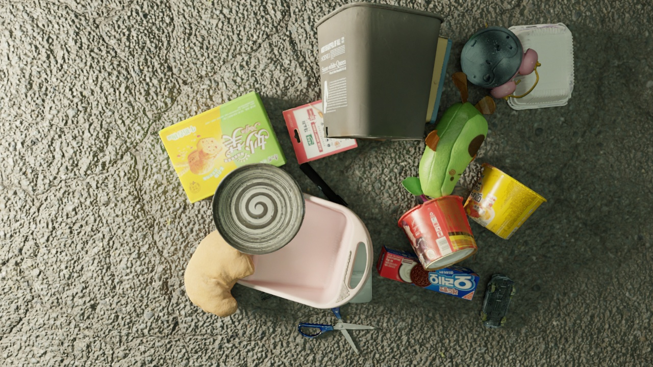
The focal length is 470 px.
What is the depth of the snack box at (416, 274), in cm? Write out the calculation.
Opposite edges: (378, 259), (476, 287)
Physical size ≈ 21.6 cm
Size in the image = √((476 − 378)² + (287 − 259)²) = 102 px
Distance = focal length × physical size ÷ size in the image = 470 × 21.6 ÷ 102 = 99.5 cm
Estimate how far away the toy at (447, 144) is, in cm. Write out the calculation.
Opposite edges: (465, 74), (409, 192)
Physical size ≈ 25.5 cm
Size in the image = √((465 − 409)² + (192 − 74)²) = 131 px
Distance = focal length × physical size ÷ size in the image = 470 × 25.5 ÷ 131 = 91.5 cm
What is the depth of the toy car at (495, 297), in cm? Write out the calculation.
Opposite edges: (504, 275), (487, 327)
Physical size ≈ 11.7 cm
Size in the image = √((504 − 487)² + (327 − 275)²) = 55 px
Distance = focal length × physical size ÷ size in the image = 470 × 11.7 ÷ 55 = 100.0 cm
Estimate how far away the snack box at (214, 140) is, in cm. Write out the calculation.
Opposite edges: (173, 167), (272, 126)
Physical size ≈ 21.5 cm
Size in the image = √((272 − 173)² + (167 − 126)²) = 107 px
Distance = focal length × physical size ÷ size in the image = 470 × 21.5 ÷ 107 = 94.4 cm
